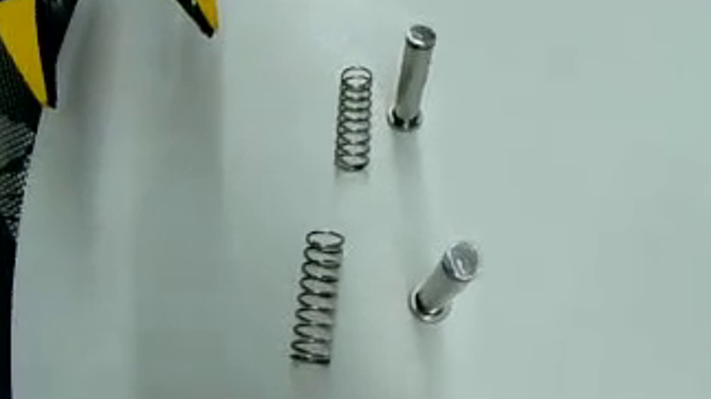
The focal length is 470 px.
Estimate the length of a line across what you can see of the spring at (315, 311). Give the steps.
Physical size ≈ 5.5 cm
Edges: (309, 361), (325, 232)
Size in the image = √((325 − 309)² + (361 − 232)²) = 130 px
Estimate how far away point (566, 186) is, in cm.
21.6
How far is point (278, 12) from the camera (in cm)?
25.3
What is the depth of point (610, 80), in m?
0.250
